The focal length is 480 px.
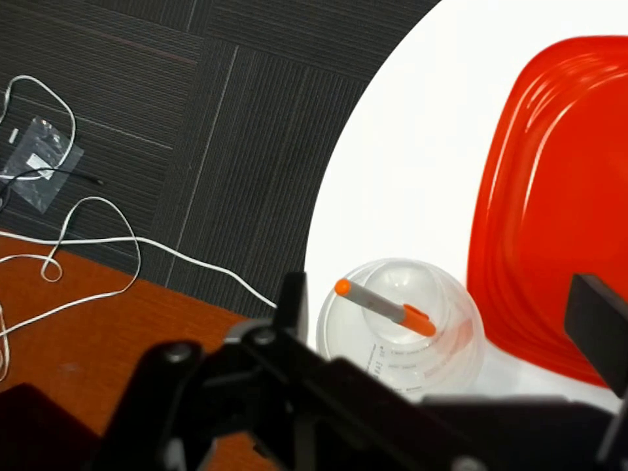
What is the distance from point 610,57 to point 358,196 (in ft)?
0.66

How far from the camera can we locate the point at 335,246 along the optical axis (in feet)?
1.27

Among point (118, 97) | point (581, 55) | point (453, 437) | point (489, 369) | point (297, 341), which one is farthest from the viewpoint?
point (118, 97)

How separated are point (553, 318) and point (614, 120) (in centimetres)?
14.2

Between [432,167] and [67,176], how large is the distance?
114.9cm

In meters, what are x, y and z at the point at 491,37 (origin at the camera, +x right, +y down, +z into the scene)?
(0.132, -0.147, 0.349)

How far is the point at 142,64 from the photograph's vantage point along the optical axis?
120.0 centimetres

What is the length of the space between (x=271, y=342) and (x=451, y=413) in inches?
1.77

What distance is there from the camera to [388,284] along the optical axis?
0.35m

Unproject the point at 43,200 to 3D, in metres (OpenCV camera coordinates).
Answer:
(-0.690, -0.089, 1.280)

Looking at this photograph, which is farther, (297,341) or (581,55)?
(581,55)

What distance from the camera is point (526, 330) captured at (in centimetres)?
34.1

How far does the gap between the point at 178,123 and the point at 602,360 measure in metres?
1.17

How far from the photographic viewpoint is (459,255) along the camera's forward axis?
0.36 metres

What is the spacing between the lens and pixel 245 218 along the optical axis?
45.82 inches

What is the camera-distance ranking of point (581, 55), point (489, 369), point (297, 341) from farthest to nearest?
point (489, 369) → point (581, 55) → point (297, 341)

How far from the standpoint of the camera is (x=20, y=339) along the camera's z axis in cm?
132.3

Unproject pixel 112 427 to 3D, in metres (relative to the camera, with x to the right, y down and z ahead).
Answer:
(-0.036, 0.035, 0.089)

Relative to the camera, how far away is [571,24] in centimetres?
33.4

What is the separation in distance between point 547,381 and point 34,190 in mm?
1309

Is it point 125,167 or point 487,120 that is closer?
point 487,120

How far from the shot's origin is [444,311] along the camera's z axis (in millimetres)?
351

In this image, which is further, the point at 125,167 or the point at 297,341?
the point at 125,167
